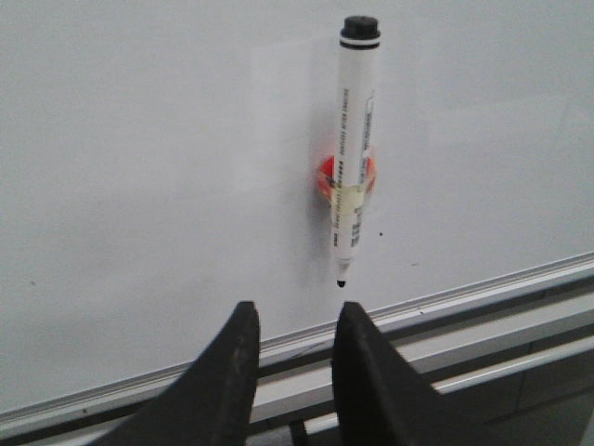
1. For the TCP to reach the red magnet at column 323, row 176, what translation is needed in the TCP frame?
right 1.4 cm, up 0.9 cm and forward 11.0 cm
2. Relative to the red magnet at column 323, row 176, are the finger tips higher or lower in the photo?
lower
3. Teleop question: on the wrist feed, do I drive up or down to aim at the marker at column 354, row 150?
up
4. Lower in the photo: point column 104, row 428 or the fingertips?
point column 104, row 428
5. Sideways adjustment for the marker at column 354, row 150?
right 2.6 cm
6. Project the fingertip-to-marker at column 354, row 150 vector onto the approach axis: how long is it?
9.2 cm
